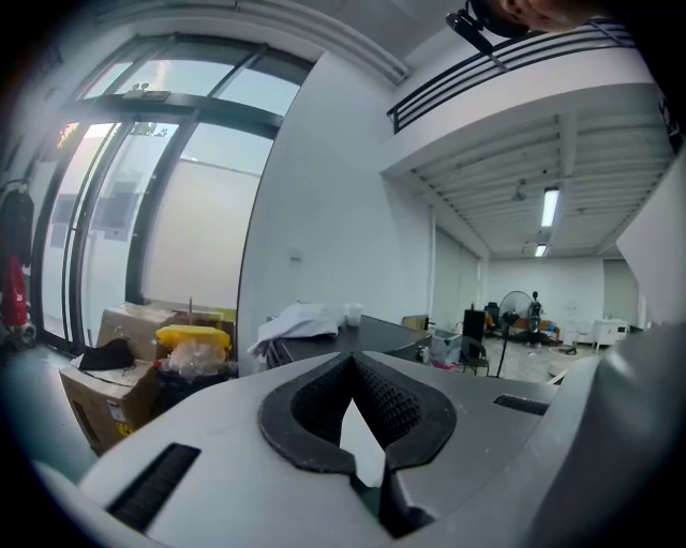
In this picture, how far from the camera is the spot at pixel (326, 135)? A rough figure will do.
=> Its depth is about 1.3 metres.
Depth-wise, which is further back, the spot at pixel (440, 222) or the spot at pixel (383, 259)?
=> The spot at pixel (440, 222) is deeper.
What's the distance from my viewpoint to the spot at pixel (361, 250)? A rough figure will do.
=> About 1.6 metres from the camera.
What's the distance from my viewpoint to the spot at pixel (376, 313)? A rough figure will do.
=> It's 1.7 metres away.
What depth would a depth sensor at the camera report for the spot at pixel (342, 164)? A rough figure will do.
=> Roughly 1.4 metres.
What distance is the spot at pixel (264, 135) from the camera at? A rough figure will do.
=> Roughly 1.3 metres from the viewpoint.
